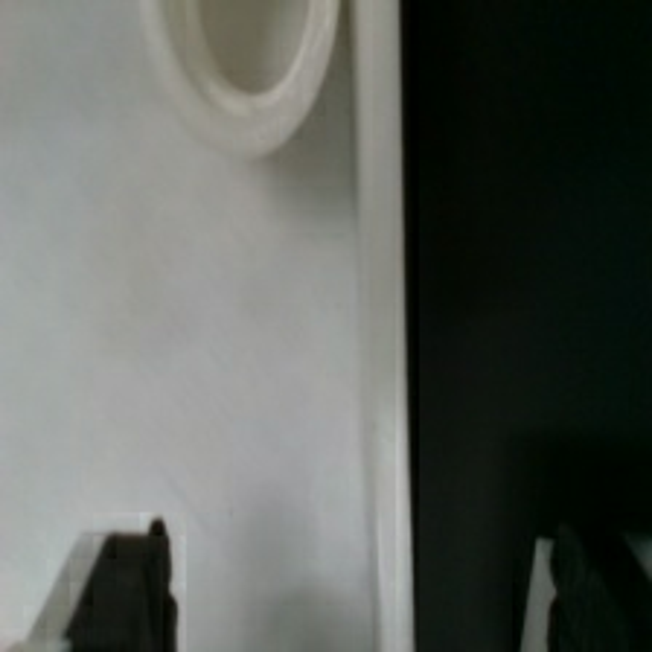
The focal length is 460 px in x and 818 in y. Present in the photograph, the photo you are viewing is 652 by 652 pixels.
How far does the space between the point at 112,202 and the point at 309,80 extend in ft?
0.17

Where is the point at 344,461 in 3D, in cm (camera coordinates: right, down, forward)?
(0.4, 2.0, 11.4)

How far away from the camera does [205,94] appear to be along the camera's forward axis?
8.1cm

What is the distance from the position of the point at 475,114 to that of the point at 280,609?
0.08m

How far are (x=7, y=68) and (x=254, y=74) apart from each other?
0.05m

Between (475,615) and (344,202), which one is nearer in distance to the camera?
(344,202)

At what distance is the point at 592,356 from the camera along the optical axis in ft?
0.38

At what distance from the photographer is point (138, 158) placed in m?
0.10

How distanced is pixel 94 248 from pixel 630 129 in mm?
123

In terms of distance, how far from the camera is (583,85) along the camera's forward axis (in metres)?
0.10

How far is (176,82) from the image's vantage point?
0.08m

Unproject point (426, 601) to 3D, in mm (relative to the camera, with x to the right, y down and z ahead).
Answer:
(26, 43, 125)

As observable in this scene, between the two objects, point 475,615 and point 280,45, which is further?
point 475,615

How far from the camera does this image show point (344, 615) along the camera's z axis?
121 mm

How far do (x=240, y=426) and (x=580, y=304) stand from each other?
3.32 inches

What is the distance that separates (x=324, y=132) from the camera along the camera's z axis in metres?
0.10

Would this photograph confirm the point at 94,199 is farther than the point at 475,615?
No

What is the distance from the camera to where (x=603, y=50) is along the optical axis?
0.336 ft

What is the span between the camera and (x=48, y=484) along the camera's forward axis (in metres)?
0.12

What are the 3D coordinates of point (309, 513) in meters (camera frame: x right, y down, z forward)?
(-0.005, 0.027, 0.116)
